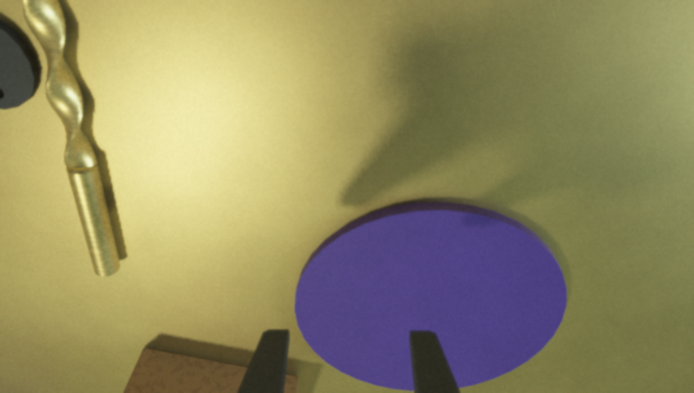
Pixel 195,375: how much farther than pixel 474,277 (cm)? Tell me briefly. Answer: About 3.1 centimetres.
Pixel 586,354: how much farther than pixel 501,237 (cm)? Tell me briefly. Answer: About 3.7 centimetres.
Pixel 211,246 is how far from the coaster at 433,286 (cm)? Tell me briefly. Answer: Close to 7.2 centimetres.
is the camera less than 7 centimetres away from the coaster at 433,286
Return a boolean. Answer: false
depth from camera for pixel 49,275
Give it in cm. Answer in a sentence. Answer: The camera is 16.6 centimetres from pixel 49,275.
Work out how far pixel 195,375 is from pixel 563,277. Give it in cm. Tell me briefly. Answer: Roughly 13.8 centimetres.
